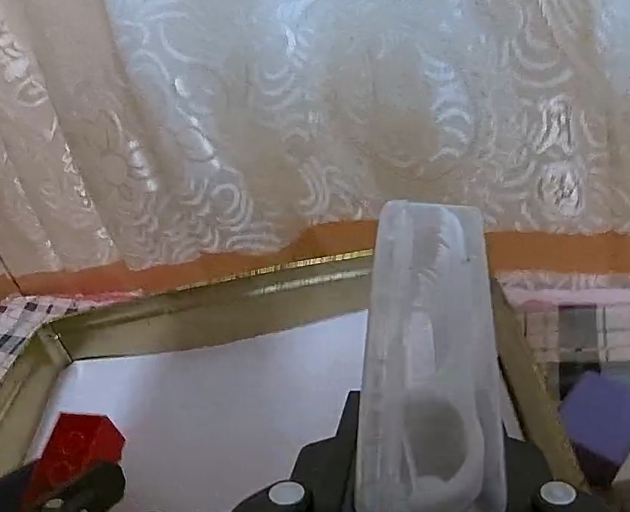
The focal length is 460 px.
1. Does the purple block at x=607, y=422 appear deeper in the image than the red brick at x=76, y=445?
nope
2. Taking 50 cm as the threshold, is the surface at x=499, y=137 beyond it from the camera?
nope
3. Tell me the distance from the viewpoint to the surface at x=513, y=45. Measure in centimeters. A rough figure will do.
The depth is 19 cm.
4. Estimate the distance between the camera and the surface at x=558, y=510. Measure in centimeters. A rough figure will do.
Depth: 6 cm.
